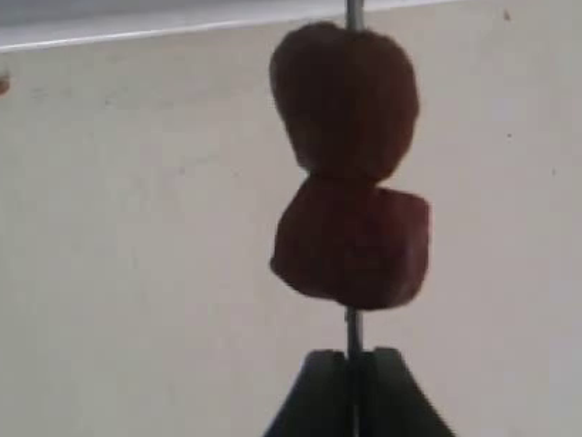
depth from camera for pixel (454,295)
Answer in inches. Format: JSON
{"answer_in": 8.9}
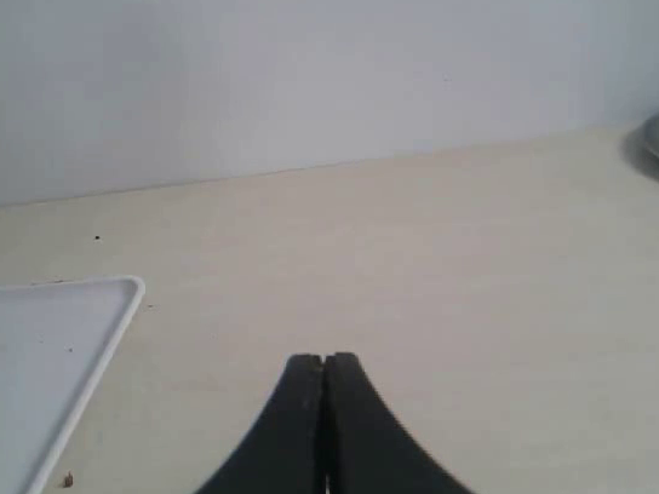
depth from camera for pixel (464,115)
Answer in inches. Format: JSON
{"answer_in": 25.7}
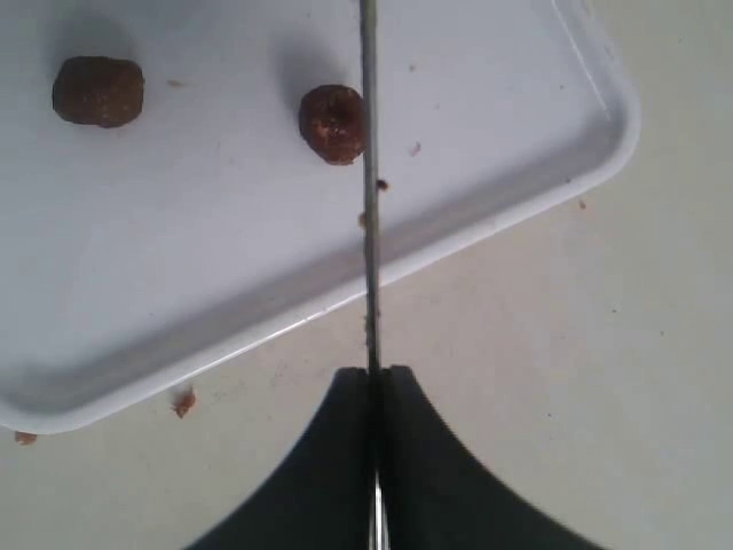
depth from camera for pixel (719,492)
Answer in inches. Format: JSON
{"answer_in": 8.3}
